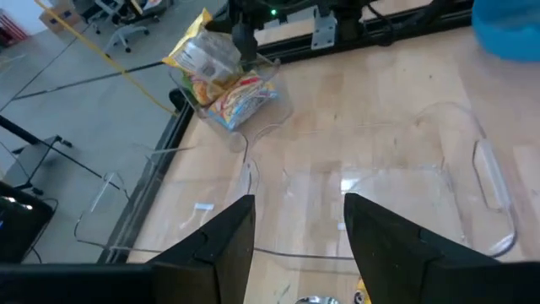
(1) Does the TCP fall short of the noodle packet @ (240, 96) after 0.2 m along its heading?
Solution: Yes.
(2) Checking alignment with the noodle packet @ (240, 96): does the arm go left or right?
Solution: Left.
